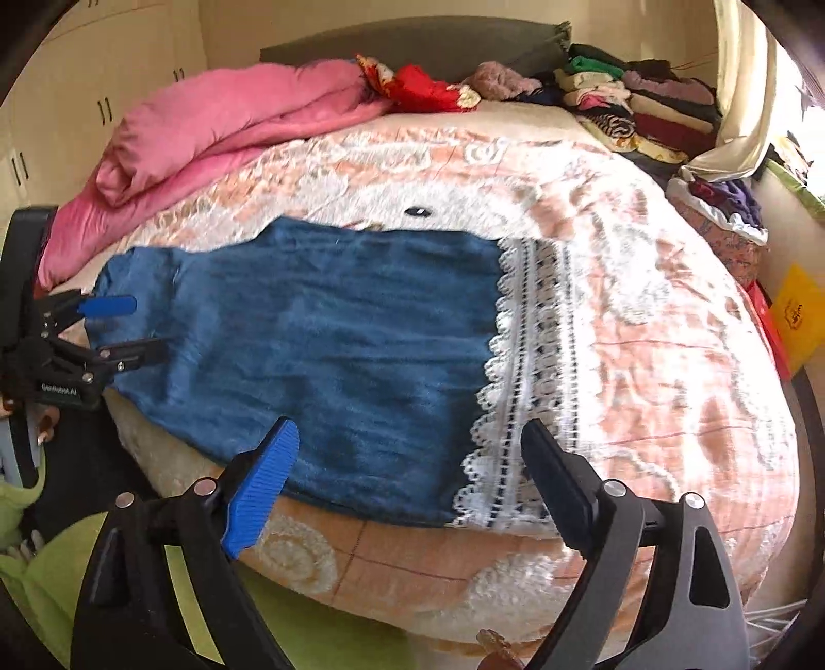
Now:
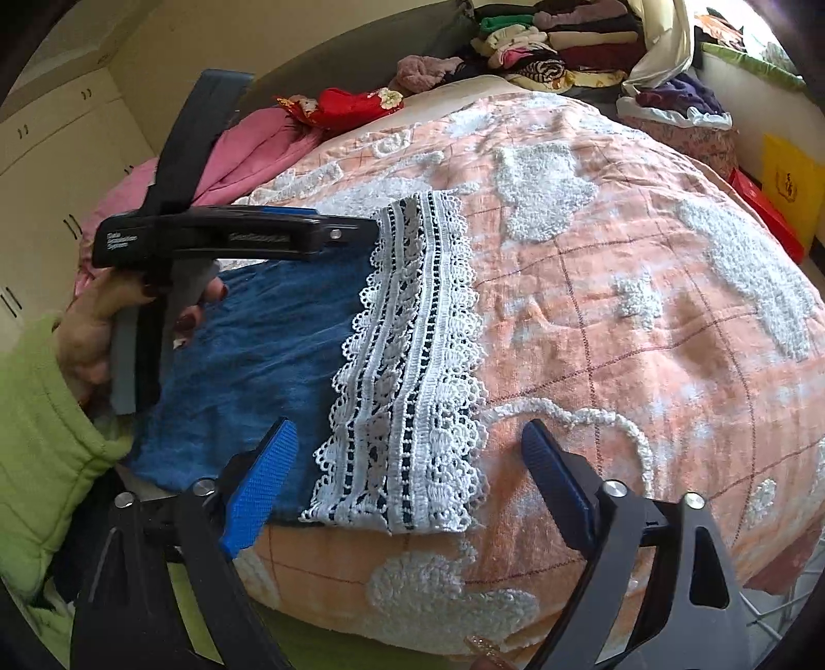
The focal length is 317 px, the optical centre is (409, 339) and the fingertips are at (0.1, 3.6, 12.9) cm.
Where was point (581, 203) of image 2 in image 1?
[661, 300]
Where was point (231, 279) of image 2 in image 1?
[313, 232]
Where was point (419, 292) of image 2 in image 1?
[560, 341]
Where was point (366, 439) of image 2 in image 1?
[519, 460]
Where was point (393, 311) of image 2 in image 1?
[533, 347]
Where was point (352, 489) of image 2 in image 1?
[505, 500]
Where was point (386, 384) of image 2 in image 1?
[542, 417]
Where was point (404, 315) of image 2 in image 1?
[548, 357]
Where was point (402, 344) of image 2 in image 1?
[556, 386]
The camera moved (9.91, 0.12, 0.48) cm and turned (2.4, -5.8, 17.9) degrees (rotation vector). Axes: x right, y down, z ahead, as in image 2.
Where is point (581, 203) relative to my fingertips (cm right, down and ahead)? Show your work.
Match in image 1: (661, 300)
Lens distortion: too large to triangulate
Depth by eye: about 19.0 cm
Right of the camera: about 12.5 cm
Down from the camera: about -9.8 cm
From the fingertips = (right, down, depth) - fingertips = (12.5, -9.8, 19.0) - (0.1, 3.6, 12.9) = (12.4, -13.4, 6.1) cm
Is that point where the fingertips would close? no
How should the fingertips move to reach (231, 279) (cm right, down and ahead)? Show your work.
Match in image 1: (313, 232)
Lens distortion: too large to triangulate
Depth by eye: about 28.8 cm
Right of the camera: about -18.5 cm
Down from the camera: about -6.2 cm
From the fingertips = (right, down, depth) - fingertips = (-18.5, -6.2, 28.8) - (0.1, 3.6, 12.9) = (-18.6, -9.8, 15.9) cm
Is that point where the fingertips would close? no
